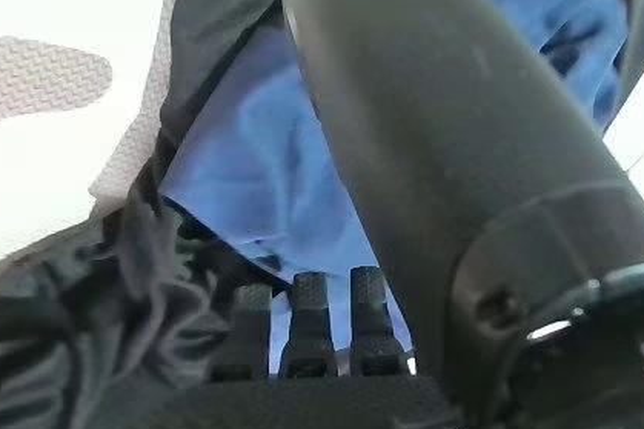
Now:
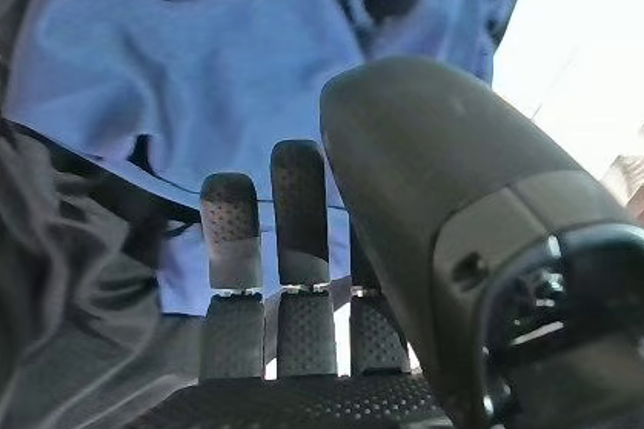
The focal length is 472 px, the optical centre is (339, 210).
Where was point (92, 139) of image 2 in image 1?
[225, 214]
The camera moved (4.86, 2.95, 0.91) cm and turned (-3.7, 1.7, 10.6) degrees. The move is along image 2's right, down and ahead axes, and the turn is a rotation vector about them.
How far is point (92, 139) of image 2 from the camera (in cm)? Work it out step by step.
In image 1: (225, 214)
Lens distortion: small
Corrected for the turn = (225, 214) rotated by (3.7, -1.7, -10.6) degrees = (210, 206)
Disparity in x = 210 - 92 = 118 px
Pixels from centre = 210 - 339 = -129 px
Depth = (focal length × move right - pixels from centre × move ahead) / disparity = (472 × 4.86 - (-129) × 0.91) / 118 = (2293.92 - (-117.39)) / 118 = 2411.31 / 118 = 20.4 cm
